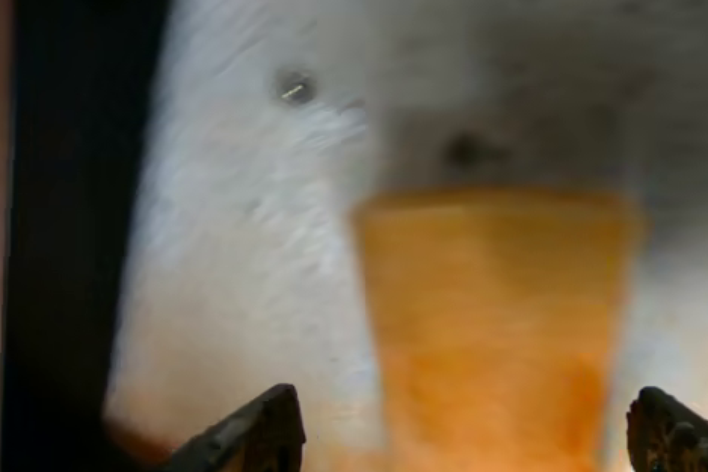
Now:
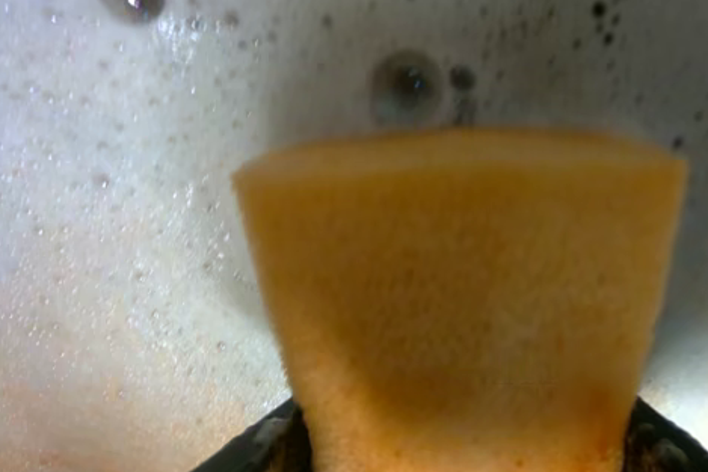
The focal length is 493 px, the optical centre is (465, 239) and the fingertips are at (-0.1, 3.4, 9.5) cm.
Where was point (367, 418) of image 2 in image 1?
[424, 382]
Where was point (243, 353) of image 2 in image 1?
[335, 334]
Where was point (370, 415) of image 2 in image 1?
[426, 380]
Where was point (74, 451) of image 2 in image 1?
[193, 396]
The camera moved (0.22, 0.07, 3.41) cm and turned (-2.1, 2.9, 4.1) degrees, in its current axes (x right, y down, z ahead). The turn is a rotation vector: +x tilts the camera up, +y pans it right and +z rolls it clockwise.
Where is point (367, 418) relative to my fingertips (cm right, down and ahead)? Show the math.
In image 1: (424, 382)
Lens distortion: small
With the camera's turn undone = (424, 382) rotated by (2.1, -2.9, -4.1) degrees = (409, 367)
Disparity in y = 367 - 418 = -51 px
Pixels from centre = 367 - 239 = 128 px
Depth = (focal length * move down - pixels from centre * move ahead) / disparity = (493 * 0.07 - 128 * 3.41) / (-51) = (34.51 - 436.48) / (-51) = -401.97 / (-51) = 7.9 cm
Right of the camera = (x - centre x) * depth / focal length = (367 - 465) * 7.9 / 493 = -1.6 cm
Down from the camera = (y - centre y) * depth / focal length = (418 - 239) * 7.9 / 493 = 2.9 cm
Offset = (right, down, depth) - fingertips = (-1.6, 2.9, 7.9) - (-0.1, 3.4, 9.5) = (-1.5, -0.5, -1.6) cm
Is that point where the fingertips would close? maybe
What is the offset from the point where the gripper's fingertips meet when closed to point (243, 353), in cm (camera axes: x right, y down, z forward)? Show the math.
In image 1: (335, 334)
Lens distortion: small
With the camera's turn undone = (335, 334) rotated by (2.1, -2.9, -4.1) degrees = (316, 327)
Disparity in x = 316 - 243 = 73 px
Pixels from centre = 316 - 465 = -149 px
Depth = (focal length * move right - pixels from centre * move ahead) / disparity = (493 * 0.22 - (-149) * 3.41) / 73 = (108.46 - (-508.09)) / 73 = 616.55 / 73 = 8.4 cm
Right of the camera = (x - centre x) * depth / focal length = (243 - 465) * 8.4 / 493 = -3.8 cm
Down from the camera = (y - centre y) * depth / focal length = (353 - 239) * 8.4 / 493 = 1.9 cm
Offset = (right, down, depth) - fingertips = (-3.8, 1.9, 8.4) - (-0.1, 3.4, 9.5) = (-3.7, -1.5, -1.1) cm
Is that point where the fingertips would close? maybe
